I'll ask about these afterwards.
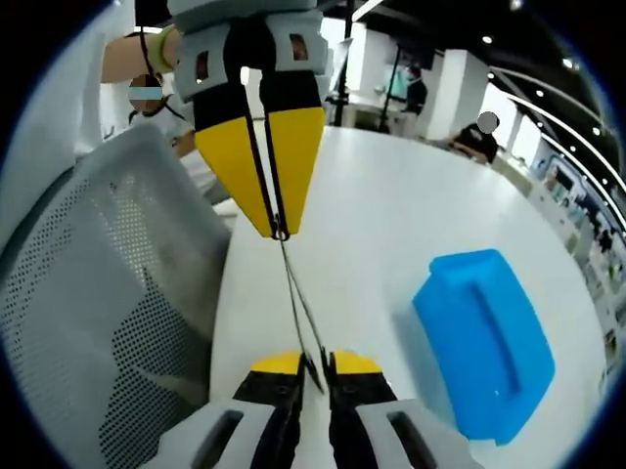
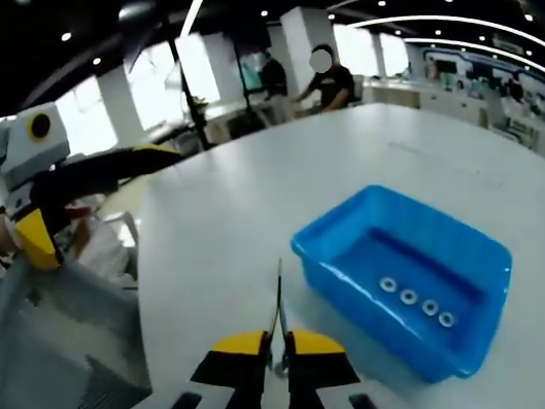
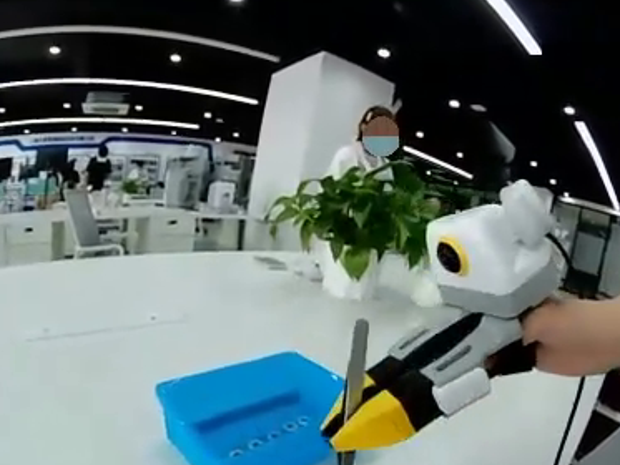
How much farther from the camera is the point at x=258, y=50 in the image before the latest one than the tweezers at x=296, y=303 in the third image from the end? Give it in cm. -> 130.1 cm
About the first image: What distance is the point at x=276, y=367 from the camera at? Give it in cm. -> 7.8 cm
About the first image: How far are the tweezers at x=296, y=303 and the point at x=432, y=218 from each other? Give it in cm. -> 25.2 cm
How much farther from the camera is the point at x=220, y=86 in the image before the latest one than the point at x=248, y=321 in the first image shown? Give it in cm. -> 344.5 cm
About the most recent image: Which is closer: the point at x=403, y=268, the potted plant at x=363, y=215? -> The potted plant at x=363, y=215
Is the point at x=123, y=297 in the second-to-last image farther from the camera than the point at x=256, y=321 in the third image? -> No
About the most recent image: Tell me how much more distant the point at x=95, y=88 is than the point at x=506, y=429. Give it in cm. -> 393.6 cm
